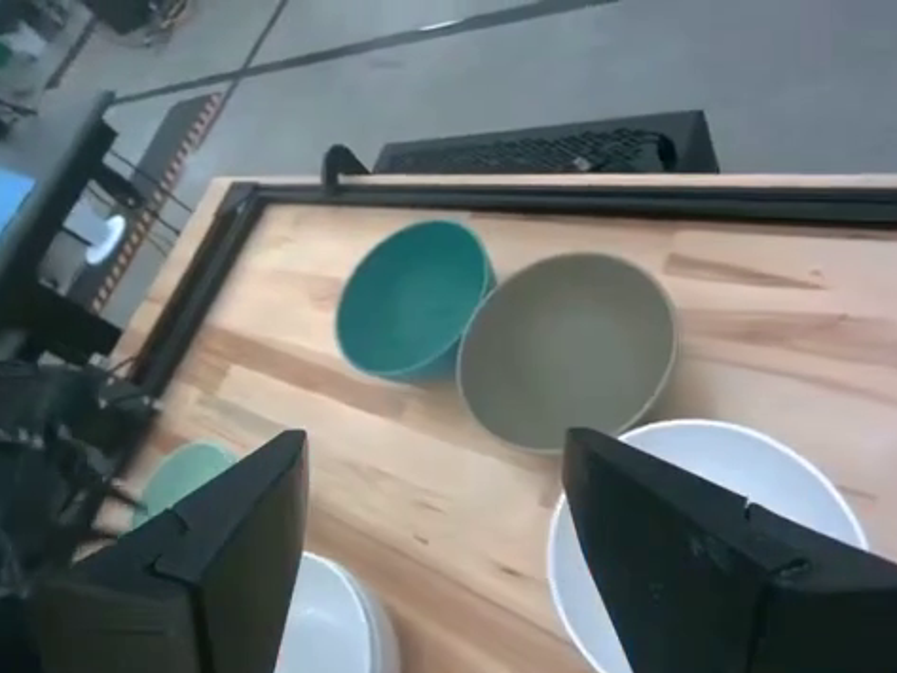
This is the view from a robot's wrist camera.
How far does the hand have to reach forward to get level with the white bowl at pixel 727,454? I need it in m.
Along the gripper's pointing direction, the white bowl at pixel 727,454 lies ahead of the fingertips by 0.202 m.
How far does the TCP still need to travel forward to reach the level of the taupe grey bowl at pixel 571,344? I need it in m.
The forward offset of the taupe grey bowl at pixel 571,344 from the gripper's fingertips along the tool axis is 0.332 m.
The white bowl at pixel 727,454 is on the left or the right of the end effector?
Relative to the end effector, the white bowl at pixel 727,454 falls on the right.
My hand camera: how far up or down to the white bowl at pixel 727,454 from my aim? I need it in m.
Relative to where the jaws point in the wrist view, the white bowl at pixel 727,454 is 0.121 m down.
